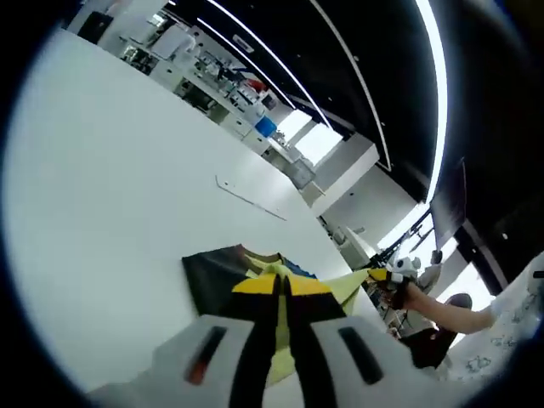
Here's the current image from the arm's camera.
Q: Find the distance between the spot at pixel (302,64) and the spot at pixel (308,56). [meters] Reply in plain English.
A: I get 0.56 meters.
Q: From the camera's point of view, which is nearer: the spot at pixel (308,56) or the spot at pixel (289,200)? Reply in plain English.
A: the spot at pixel (289,200)
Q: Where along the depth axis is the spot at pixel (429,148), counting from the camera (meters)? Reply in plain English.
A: The camera is 2.39 meters from the spot at pixel (429,148).
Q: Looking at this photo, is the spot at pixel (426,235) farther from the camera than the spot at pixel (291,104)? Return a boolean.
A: false
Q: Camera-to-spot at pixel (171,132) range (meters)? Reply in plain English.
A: Approximately 0.42 meters.
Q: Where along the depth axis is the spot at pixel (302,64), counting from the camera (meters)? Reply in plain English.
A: Approximately 3.60 meters.
